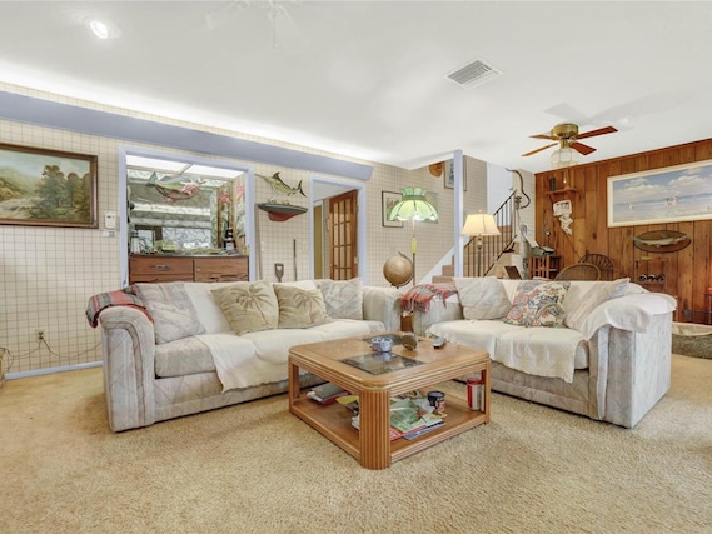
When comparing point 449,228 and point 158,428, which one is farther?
point 449,228

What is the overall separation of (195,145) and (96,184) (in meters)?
0.98

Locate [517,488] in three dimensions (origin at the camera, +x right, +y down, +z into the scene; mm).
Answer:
(663, 907, 1512)

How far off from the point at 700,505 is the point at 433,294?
1.94 m

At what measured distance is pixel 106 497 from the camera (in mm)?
1513

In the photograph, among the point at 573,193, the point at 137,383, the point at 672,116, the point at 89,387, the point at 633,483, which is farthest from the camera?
the point at 573,193

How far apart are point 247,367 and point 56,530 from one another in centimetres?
118

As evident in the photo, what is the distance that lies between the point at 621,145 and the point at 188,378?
18.4 ft

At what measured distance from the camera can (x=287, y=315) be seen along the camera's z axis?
2.89 m

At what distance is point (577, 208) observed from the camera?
5822 millimetres

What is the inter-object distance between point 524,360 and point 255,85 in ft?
9.88

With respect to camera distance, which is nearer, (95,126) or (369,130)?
(95,126)

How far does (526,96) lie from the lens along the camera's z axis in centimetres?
337

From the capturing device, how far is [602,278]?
549cm

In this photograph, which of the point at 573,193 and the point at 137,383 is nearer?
the point at 137,383

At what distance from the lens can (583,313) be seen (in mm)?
2461

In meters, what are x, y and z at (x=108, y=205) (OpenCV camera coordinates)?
(-2.34, -0.58, 3.59)

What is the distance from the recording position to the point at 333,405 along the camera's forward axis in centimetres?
227

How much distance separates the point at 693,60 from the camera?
274 centimetres

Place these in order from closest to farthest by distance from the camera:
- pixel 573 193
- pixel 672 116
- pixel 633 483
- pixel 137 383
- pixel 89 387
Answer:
pixel 633 483, pixel 137 383, pixel 89 387, pixel 672 116, pixel 573 193

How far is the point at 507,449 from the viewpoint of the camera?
1.82 metres

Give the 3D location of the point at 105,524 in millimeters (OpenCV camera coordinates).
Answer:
(-891, 919, 1350)

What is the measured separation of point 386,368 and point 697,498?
132 centimetres
